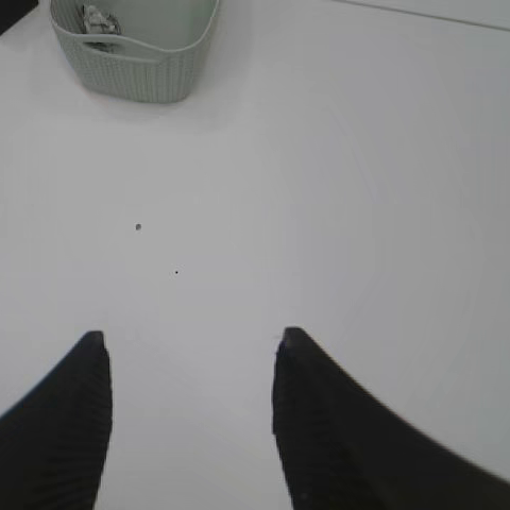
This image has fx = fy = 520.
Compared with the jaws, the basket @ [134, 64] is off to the left.
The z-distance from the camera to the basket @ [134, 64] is 48.1 cm.
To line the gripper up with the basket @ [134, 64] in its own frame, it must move 1.7 cm up.
